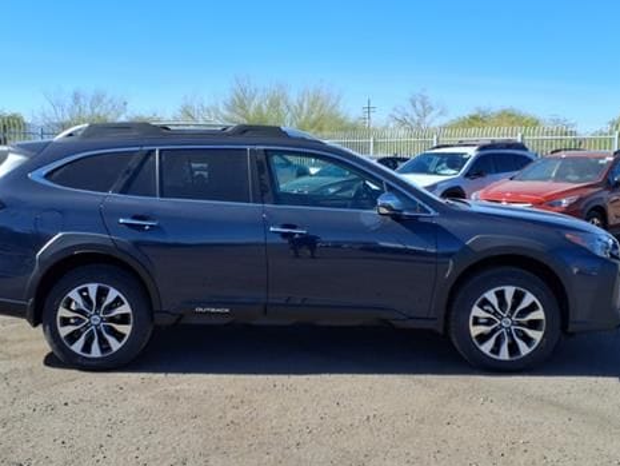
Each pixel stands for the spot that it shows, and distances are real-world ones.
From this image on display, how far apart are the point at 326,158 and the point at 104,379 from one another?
2294 mm

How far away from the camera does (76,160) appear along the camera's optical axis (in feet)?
16.6

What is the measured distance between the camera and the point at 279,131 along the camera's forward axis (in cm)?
535

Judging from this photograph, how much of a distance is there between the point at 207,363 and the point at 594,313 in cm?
290

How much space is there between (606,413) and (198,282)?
9.36ft

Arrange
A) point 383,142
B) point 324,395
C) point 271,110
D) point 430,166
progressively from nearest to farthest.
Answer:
point 324,395 < point 430,166 < point 383,142 < point 271,110

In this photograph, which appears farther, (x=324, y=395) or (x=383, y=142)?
(x=383, y=142)

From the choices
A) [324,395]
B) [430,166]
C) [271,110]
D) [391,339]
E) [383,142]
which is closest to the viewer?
[324,395]

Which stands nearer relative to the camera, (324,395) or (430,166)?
(324,395)

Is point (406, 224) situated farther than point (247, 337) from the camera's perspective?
No

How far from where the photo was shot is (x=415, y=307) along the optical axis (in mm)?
4934

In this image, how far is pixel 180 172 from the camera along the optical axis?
197 inches

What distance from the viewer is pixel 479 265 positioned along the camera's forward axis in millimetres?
5003

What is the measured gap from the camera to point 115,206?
4.90 meters

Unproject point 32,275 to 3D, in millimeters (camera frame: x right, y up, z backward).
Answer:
(-2035, -313, -4838)

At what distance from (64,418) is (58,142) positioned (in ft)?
7.35

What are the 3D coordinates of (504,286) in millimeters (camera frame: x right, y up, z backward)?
(1416, -387, -4924)

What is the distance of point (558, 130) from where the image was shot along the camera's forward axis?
22.9 m

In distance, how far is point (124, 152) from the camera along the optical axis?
5.05 metres

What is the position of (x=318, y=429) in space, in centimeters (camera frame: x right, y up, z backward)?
(5, -116, -400)

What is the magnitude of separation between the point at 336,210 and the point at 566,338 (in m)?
2.44

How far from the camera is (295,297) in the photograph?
490 centimetres

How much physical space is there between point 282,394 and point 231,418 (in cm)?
51
